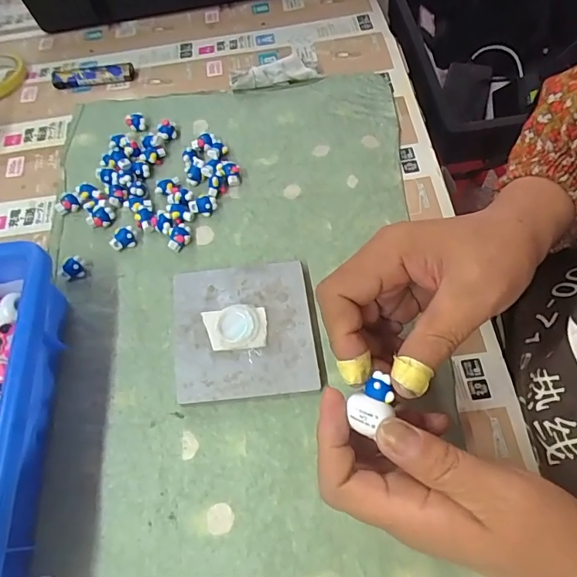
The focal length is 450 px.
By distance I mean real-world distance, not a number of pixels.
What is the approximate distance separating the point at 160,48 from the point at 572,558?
53.1 cm

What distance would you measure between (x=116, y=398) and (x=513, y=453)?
0.858 feet

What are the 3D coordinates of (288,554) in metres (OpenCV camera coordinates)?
(0.000, 0.156, 0.266)

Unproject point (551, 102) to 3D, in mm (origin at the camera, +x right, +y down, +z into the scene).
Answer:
(166, -117, 285)

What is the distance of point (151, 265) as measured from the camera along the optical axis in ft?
1.171

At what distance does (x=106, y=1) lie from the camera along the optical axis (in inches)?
19.07

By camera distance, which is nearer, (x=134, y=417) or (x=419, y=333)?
(x=419, y=333)

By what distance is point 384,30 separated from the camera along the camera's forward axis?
0.457 metres

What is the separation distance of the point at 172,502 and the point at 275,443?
0.073 meters

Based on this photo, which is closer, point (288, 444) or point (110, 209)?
point (288, 444)

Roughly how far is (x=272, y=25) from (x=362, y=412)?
1.413ft

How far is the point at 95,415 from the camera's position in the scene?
0.311 meters

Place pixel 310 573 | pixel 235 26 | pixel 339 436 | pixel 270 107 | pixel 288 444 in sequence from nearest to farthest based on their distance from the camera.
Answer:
1. pixel 339 436
2. pixel 310 573
3. pixel 288 444
4. pixel 270 107
5. pixel 235 26

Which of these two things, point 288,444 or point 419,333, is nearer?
point 419,333

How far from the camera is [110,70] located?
0.447 m

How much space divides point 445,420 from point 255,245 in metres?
0.188

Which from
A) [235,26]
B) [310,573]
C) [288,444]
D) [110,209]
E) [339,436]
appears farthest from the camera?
[235,26]

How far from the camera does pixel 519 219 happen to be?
0.245 m

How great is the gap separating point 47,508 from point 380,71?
17.65 inches

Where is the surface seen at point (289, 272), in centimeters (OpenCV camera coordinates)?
(0.1, -1.2, 33.7)

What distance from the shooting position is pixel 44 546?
0.274m

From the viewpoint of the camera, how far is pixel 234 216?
1.222 ft

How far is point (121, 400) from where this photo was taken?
1.022 ft
